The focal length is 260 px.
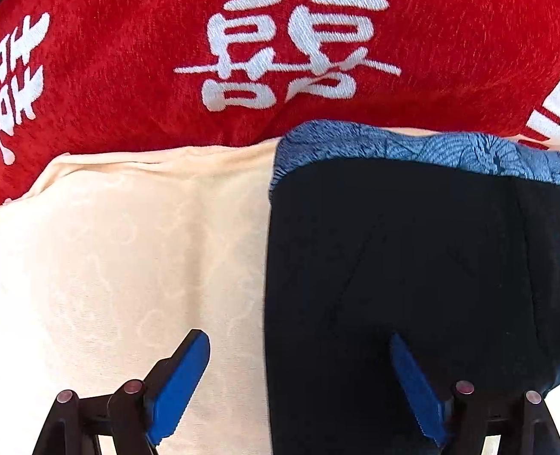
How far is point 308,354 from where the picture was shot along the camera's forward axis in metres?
0.10

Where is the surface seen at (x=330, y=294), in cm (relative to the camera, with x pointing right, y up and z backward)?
(2.3, -3.0, -11.3)

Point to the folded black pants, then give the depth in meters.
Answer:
(416, 293), 0.110 meters

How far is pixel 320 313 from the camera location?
0.363ft

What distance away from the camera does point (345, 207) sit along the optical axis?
0.13m

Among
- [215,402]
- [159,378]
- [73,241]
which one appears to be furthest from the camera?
[73,241]

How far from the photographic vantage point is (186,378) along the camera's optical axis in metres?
0.08

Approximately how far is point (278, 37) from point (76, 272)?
0.28 meters

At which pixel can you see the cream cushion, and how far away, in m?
(124,268), 0.209 m

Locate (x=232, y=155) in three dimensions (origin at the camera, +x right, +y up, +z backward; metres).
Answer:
(-0.046, 0.070, -0.244)

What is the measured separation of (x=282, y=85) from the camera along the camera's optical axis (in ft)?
0.62

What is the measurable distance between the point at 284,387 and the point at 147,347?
0.14 meters

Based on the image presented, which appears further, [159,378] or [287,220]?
[287,220]

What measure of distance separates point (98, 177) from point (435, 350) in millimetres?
341

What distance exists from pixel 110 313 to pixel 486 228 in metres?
0.29

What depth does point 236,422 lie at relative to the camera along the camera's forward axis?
0.16m

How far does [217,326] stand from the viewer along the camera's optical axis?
0.622 feet

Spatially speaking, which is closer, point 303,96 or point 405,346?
point 405,346

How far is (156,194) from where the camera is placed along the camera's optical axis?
242 millimetres
